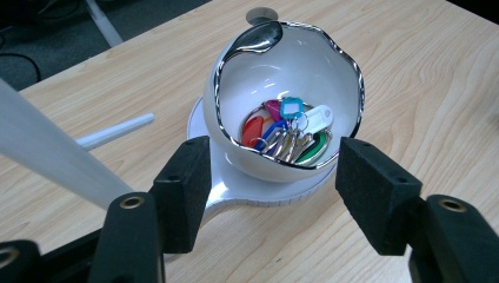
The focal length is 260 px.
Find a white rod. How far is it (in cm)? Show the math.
Pixel: (37, 144)
Endpoints: (36, 171), (66, 134)
Size in pixels = √((66 − 36)² + (171 − 134)²) = 48 px
Actual size ≈ 1.9 cm
Distance = focal length × actual size ÷ size in pixels = 260 × 1.9 ÷ 48 = 10.3 cm
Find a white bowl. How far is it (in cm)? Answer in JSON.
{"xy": [305, 70], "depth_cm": 25.1}
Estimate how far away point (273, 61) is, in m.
0.251
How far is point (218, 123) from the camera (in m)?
0.180
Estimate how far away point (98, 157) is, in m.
0.274
